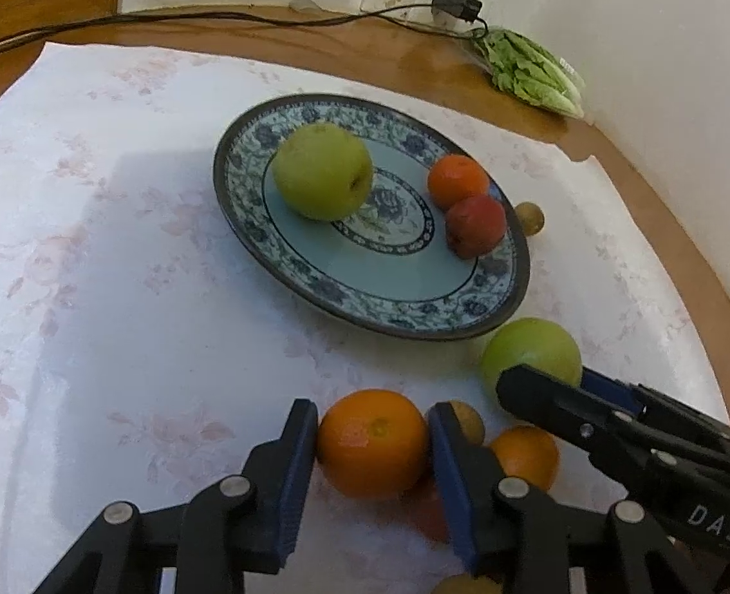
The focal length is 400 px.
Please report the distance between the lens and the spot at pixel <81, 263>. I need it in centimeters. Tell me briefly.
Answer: The camera is 13.1 centimetres from the spot at pixel <81, 263>.
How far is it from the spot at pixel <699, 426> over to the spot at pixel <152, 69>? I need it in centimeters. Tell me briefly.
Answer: Somewhere around 39.4 centimetres.
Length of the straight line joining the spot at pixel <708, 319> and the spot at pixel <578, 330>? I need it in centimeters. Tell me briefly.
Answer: ~34.2 centimetres
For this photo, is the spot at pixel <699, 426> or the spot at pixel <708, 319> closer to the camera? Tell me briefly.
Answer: The spot at pixel <699, 426>.
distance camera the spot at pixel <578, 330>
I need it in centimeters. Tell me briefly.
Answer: Roughly 22.4 centimetres.
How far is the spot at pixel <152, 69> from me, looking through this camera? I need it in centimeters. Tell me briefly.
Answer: Depth: 22.4 centimetres.
